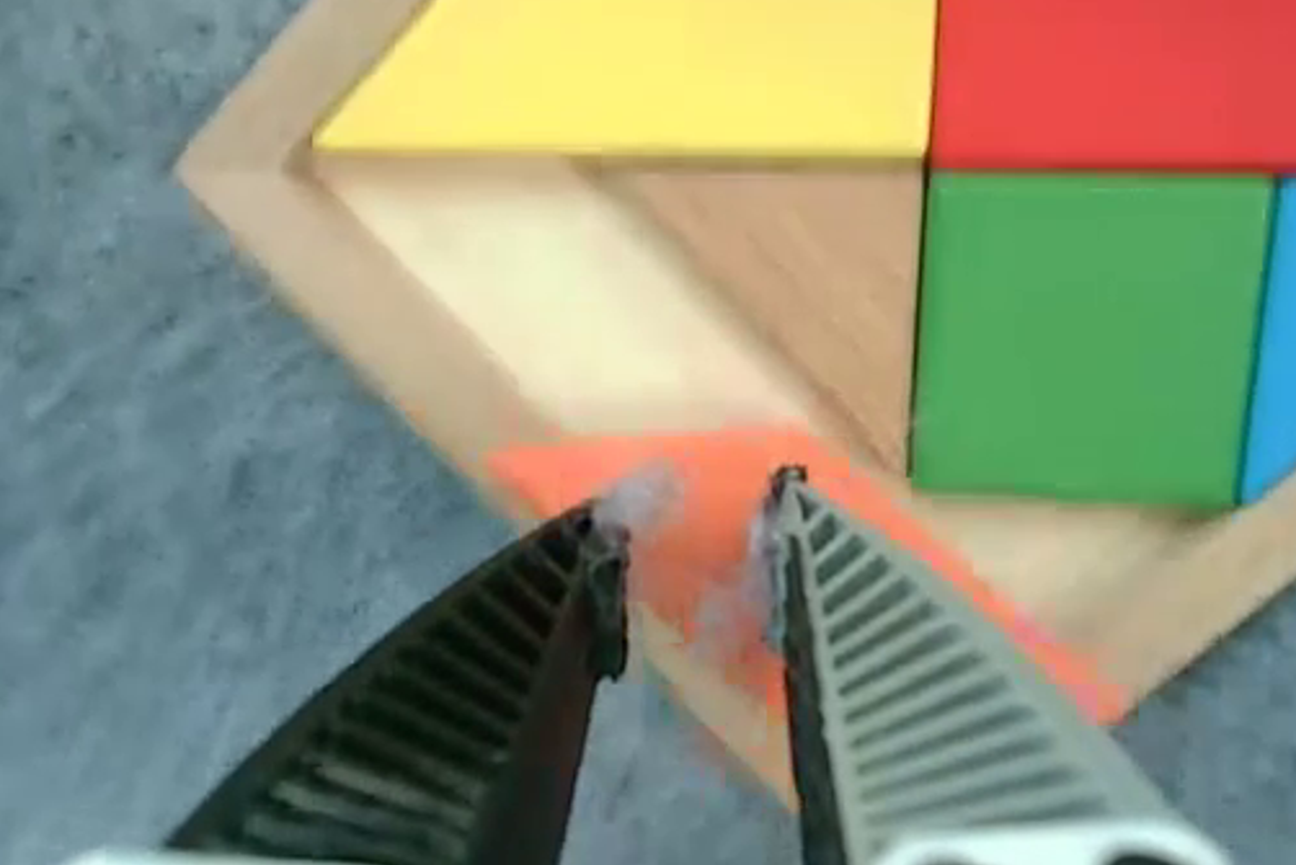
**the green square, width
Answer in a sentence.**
To fit around the green square, the fingers should spread 34 mm.

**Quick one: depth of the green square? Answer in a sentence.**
The z-distance from the camera to the green square is 122 mm.

